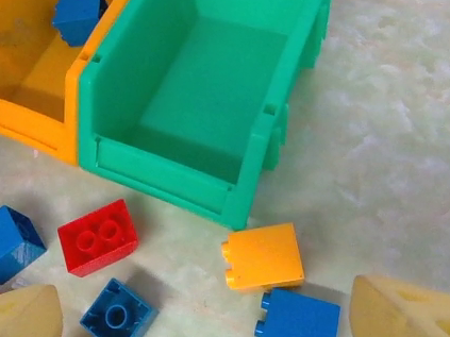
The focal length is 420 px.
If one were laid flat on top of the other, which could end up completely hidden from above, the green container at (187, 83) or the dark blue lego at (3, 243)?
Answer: the dark blue lego
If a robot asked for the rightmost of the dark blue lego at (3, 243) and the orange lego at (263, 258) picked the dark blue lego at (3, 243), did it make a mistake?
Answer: yes
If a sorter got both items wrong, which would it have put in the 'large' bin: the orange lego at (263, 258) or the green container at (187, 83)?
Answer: the orange lego
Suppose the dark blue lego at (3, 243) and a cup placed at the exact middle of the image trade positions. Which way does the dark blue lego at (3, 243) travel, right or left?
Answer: right
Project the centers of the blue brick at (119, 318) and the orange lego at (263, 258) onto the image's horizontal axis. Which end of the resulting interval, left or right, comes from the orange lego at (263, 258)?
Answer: right
